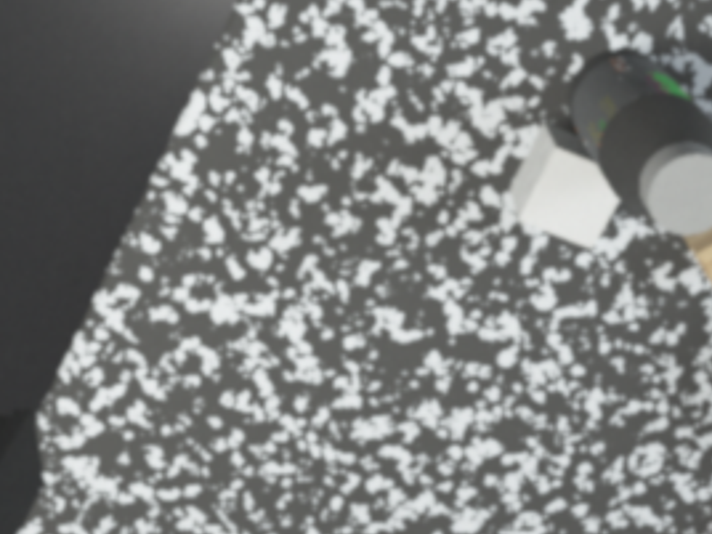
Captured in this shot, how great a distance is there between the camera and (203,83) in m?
0.448

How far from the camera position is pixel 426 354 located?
508 millimetres

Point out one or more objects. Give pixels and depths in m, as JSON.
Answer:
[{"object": "bottle", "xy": [652, 142], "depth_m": 0.347}, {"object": "block", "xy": [561, 187], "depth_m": 0.425}]

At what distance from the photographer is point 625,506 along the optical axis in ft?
1.794

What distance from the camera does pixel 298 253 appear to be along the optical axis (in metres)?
0.484

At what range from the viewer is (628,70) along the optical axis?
40.1cm

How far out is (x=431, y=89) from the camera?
44.6cm
